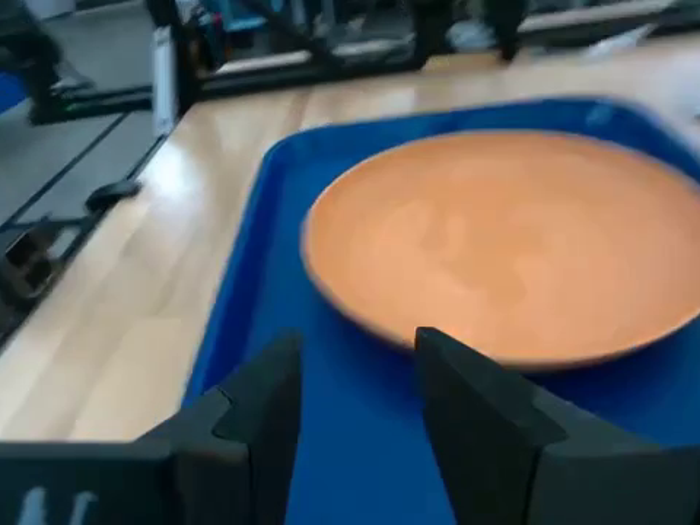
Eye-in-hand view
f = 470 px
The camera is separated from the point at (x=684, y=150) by 0.368 m.
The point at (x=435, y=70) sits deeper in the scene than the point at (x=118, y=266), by 0.252 m.
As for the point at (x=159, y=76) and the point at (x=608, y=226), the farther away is the point at (x=159, y=76).
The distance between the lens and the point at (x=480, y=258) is 0.313 m.
